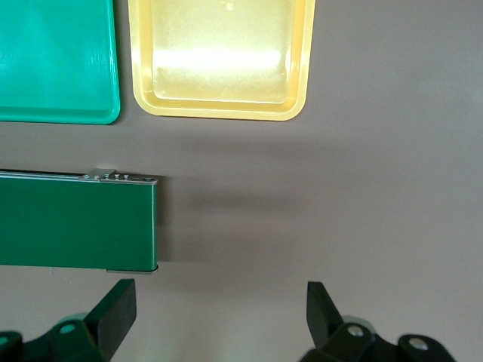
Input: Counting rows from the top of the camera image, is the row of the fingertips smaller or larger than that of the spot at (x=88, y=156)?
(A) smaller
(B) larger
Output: B
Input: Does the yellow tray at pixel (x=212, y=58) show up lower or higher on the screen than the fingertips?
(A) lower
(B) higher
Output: B
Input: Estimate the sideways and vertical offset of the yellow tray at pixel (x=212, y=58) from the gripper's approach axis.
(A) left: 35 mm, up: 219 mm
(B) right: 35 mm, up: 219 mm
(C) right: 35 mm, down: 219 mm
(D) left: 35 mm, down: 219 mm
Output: A
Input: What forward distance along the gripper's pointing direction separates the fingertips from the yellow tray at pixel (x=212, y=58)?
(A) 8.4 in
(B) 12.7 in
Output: B
